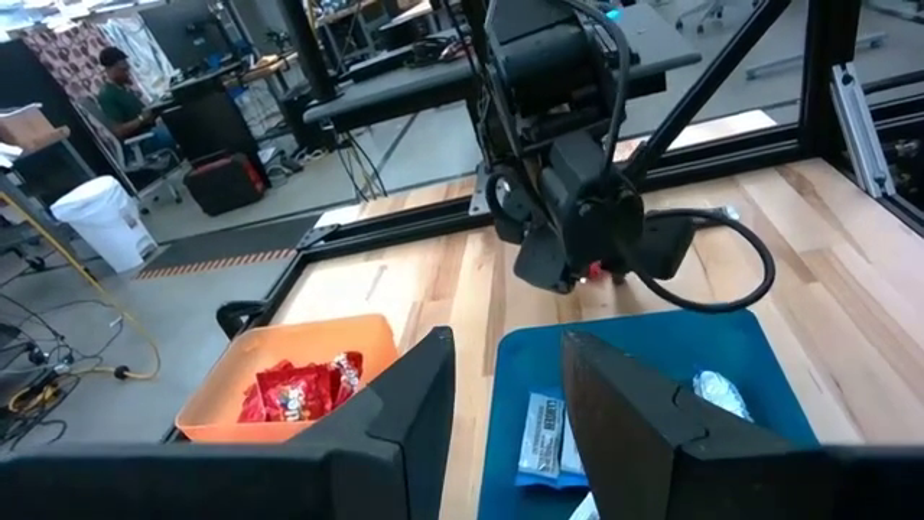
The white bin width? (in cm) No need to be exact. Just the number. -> 42
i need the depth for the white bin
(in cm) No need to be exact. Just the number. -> 330
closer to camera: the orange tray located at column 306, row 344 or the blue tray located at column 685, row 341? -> blue tray
